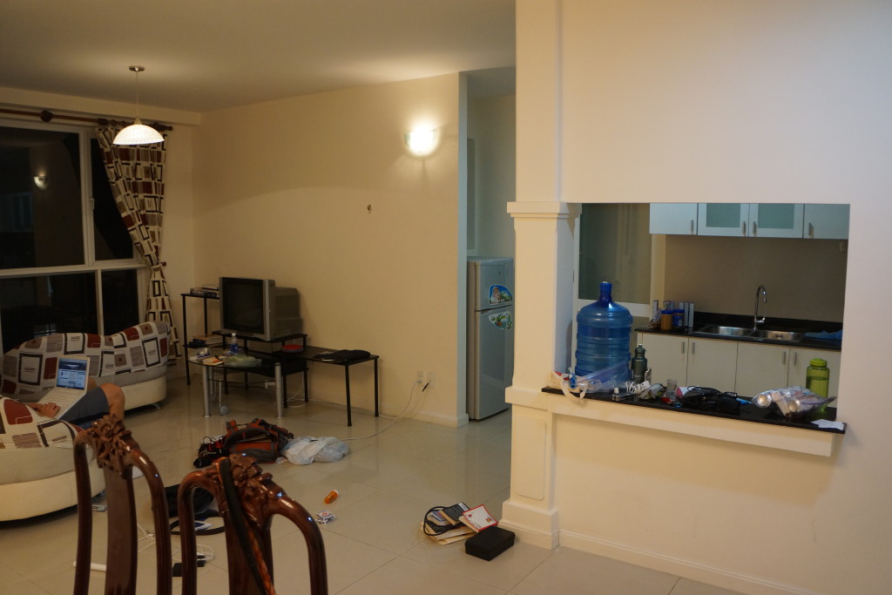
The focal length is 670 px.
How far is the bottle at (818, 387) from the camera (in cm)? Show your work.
Edges: (819, 358), (815, 417)
True size: about 24.5 cm
Size in the image = sqrt((819 - 815)^2 + (417 - 358)^2) = 59 px
Distance from the camera = focal length * true size / size in the image = 670 * 24.5 / 59 = 278.2 cm
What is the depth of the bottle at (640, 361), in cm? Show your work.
Edges: (639, 344), (639, 383)
True size: about 19.2 cm
Size in the image = 383 - 344 = 39 px
Distance from the camera = focal length * true size / size in the image = 670 * 19.2 / 39 = 329.8 cm
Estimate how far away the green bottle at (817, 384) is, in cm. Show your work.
Edges: (817, 357), (817, 418)
True size: about 24.8 cm
Size in the image = 418 - 357 = 61 px
Distance from the camera = focal length * true size / size in the image = 670 * 24.8 / 61 = 272.4 cm
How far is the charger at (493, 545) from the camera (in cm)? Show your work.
Edges: (470, 555), (509, 530)
True size: about 22.6 cm
Size in the image = sqrt((509 - 470)^2 + (555 - 530)^2) = 46 px
Distance from the camera = focal length * true size / size in the image = 670 * 22.6 / 46 = 329.2 cm
